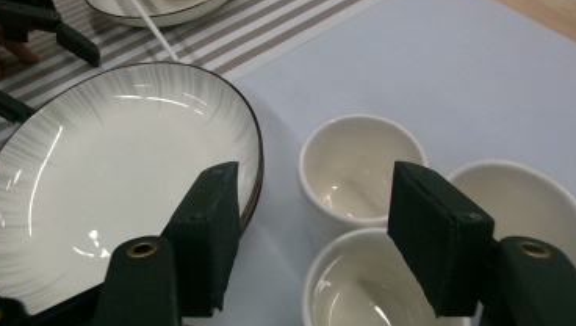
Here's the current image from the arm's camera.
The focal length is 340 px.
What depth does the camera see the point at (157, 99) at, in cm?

~26.3 centimetres

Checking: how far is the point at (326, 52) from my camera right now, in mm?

~304 millimetres

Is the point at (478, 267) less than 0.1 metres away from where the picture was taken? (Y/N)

Y

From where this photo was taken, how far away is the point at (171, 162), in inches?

~9.6 inches

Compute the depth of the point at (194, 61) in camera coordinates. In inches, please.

~12.3 inches

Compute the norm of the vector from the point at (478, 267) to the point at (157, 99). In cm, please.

~24.8 centimetres

